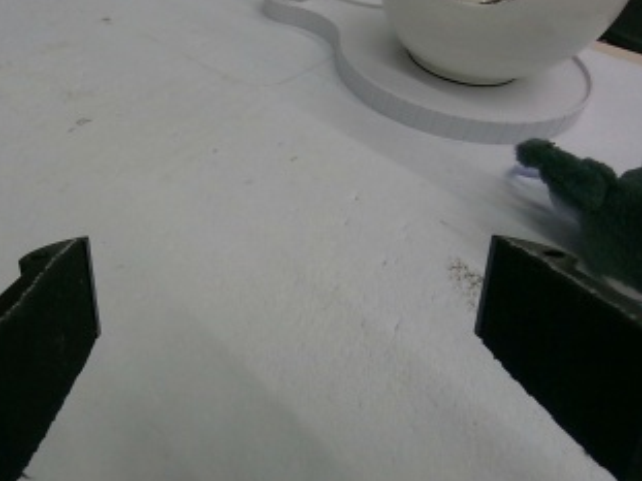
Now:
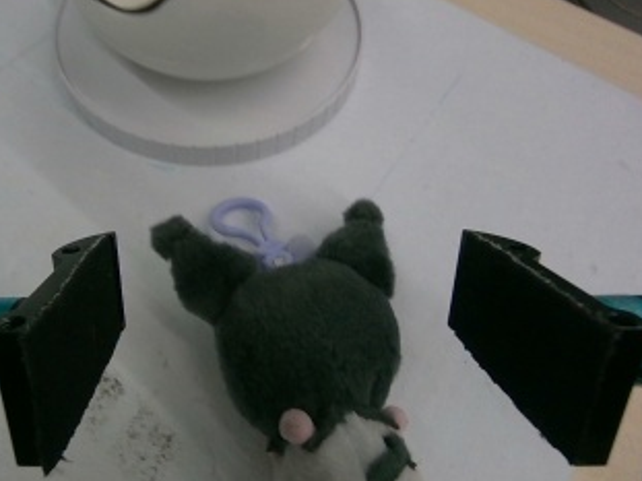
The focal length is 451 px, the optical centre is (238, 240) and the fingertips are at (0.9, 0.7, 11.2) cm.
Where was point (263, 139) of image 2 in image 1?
[541, 121]
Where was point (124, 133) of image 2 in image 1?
[424, 109]
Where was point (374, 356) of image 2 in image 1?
out of view
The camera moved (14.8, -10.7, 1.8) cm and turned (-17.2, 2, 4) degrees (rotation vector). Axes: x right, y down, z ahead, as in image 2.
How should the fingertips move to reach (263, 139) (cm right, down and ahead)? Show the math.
Match in image 1: (541, 121)
Lens distortion: small
Without the rotation = (541, 121) rotated by (17.2, -2, -4) degrees = (545, -61)
Disparity in x = 545 - 263 = 282 px
Pixels from centre = 545 - 238 = 307 px
Depth = (focal length · move right - pixels from centre · move ahead) / disparity = (451 · 14.8 - 307 · 1.8) / 282 = (6674.8 - 552.6) / 282 = 6122.2 / 282 = 21.7 cm
Right of the camera = (x - centre x) · depth / focal length = (263 - 238) · 21.7 / 451 = 1.2 cm
Down from the camera = (y - centre y) · depth / focal length = (139 - 240) · 21.7 / 451 = -4.9 cm
From the fingertips = (right, down, depth) - fingertips = (1.2, -4.9, 21.7) - (0.9, 0.7, 11.2) = (0.3, -5.6, 10.5) cm
Is that point where the fingertips would close? no
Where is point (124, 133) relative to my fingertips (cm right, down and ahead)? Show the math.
Match in image 1: (424, 109)
Lens distortion: small
Without the rotation = (424, 109) rotated by (17.2, -2, -4) degrees = (417, -69)
Disparity in x = 417 - 124 = 293 px
Pixels from centre = 417 - 238 = 179 px
Depth = (focal length · move right - pixels from centre · move ahead) / disparity = (451 · 14.8 - 179 · 1.8) / 293 = (6674.8 - 322.2) / 293 = 6352.6 / 293 = 21.7 cm
Right of the camera = (x - centre x) · depth / focal length = (124 - 238) · 21.7 / 451 = -5.5 cm
Down from the camera = (y - centre y) · depth / focal length = (133 - 240) · 21.7 / 451 = -5.1 cm
From the fingertips = (right, down, depth) - fingertips = (-5.5, -5.1, 21.7) - (0.9, 0.7, 11.2) = (-6.4, -5.8, 10.5) cm
Is that point where the fingertips would close? no
